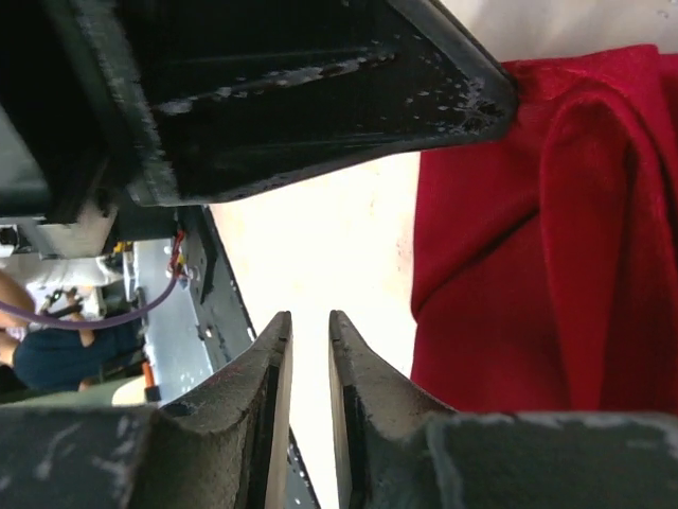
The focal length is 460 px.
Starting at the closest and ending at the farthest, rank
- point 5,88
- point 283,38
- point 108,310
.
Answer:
point 5,88, point 283,38, point 108,310

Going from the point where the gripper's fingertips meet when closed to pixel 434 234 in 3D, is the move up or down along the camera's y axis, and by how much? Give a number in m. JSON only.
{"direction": "up", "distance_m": 0.027}

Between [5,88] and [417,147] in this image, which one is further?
[417,147]

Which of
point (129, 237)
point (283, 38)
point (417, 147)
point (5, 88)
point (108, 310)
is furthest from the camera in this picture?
point (108, 310)

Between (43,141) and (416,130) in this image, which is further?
(416,130)

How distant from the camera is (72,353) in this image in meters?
2.53

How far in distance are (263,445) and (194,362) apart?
45.8 centimetres

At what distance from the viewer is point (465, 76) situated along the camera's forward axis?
97 millimetres

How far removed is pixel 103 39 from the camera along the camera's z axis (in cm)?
7.0

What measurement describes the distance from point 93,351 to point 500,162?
9.657 feet

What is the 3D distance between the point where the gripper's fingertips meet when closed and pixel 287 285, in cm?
11.5

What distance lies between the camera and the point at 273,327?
125 millimetres

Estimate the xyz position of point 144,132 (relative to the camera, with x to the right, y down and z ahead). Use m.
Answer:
(-0.036, -0.023, 0.084)

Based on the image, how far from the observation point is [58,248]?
8.2 centimetres

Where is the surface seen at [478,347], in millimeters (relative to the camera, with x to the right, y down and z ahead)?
(38, 25, 127)

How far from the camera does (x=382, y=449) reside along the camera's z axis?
42 millimetres

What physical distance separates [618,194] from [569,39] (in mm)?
39

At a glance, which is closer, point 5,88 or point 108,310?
point 5,88

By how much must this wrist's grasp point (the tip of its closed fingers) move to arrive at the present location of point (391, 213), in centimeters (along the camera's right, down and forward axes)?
(2.8, -3.6, 1.9)

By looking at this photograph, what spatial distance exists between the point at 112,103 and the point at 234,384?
5.5 centimetres

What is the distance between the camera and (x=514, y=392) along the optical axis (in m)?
0.12

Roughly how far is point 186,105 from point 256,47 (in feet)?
0.06

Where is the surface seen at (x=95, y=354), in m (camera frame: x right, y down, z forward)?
(-1.420, 0.584, 2.607)

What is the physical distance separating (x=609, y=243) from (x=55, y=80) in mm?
107

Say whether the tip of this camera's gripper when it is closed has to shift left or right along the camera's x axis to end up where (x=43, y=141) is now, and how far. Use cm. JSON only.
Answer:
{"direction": "left", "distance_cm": 4.1}

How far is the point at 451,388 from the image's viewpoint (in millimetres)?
135

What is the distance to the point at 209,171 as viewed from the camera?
99 millimetres
